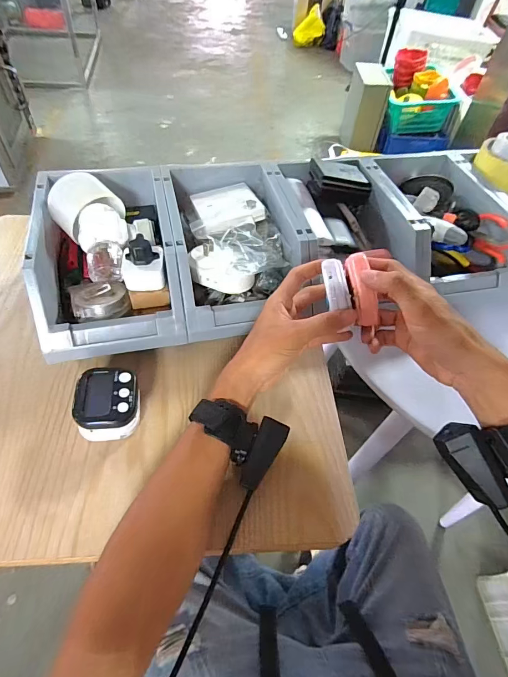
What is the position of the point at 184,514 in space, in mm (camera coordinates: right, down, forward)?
(-57, 144, 299)

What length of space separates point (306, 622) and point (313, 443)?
49.3 cm

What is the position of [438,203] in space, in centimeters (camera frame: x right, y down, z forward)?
(29.9, -21.7, 60.0)

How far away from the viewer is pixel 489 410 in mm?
310

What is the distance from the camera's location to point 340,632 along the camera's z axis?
0.533m

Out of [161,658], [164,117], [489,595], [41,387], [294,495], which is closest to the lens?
[294,495]

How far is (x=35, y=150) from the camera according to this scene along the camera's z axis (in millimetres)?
1929

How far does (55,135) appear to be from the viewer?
2167 millimetres

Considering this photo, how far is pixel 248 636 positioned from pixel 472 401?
1.390ft

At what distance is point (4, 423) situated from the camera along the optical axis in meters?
0.386

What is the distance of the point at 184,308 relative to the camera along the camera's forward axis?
422mm

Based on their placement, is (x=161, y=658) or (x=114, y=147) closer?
(x=161, y=658)

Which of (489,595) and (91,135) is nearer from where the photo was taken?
(489,595)

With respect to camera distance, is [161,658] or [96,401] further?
[161,658]

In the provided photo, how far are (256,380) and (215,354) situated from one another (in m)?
0.110

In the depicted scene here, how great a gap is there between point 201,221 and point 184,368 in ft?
0.638

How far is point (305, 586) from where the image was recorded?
70.9cm

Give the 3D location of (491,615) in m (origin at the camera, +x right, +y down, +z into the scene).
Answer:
(0.591, 0.692, 0.917)

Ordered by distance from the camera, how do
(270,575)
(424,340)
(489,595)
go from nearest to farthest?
(424,340), (270,575), (489,595)

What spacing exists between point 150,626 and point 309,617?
54.5 centimetres

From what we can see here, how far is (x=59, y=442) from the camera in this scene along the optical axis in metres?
0.383

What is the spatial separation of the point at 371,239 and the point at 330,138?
207.3cm

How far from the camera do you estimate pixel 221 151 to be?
88.67 inches
